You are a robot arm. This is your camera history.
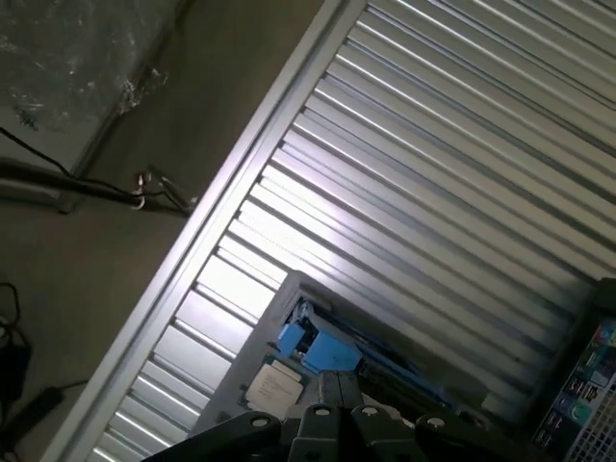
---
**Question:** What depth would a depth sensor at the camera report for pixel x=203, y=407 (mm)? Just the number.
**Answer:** 353

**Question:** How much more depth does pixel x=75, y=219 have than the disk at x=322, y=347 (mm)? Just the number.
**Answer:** 1009

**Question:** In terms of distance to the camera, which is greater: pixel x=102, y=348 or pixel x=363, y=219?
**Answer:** pixel x=102, y=348

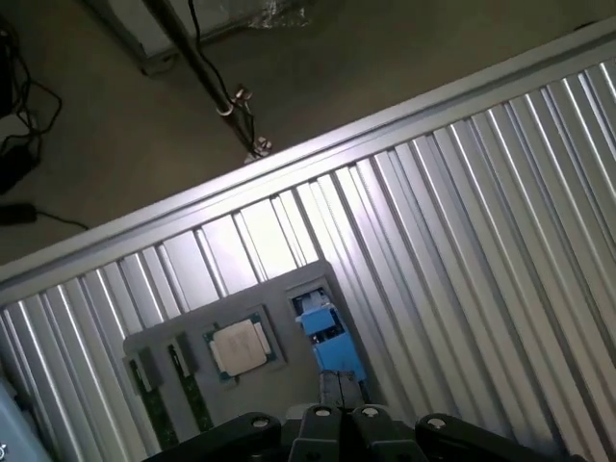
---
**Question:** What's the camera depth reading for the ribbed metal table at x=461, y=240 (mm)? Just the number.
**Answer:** 354

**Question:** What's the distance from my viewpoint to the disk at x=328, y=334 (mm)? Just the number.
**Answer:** 198

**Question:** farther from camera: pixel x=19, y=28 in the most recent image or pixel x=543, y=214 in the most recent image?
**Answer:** pixel x=19, y=28 in the most recent image

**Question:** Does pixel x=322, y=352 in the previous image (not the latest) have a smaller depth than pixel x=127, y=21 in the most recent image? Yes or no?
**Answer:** Yes.

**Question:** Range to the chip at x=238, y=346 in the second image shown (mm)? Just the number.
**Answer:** 329

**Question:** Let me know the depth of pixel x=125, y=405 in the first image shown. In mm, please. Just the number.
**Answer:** 355

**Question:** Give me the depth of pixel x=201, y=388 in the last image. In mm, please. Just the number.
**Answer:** 342

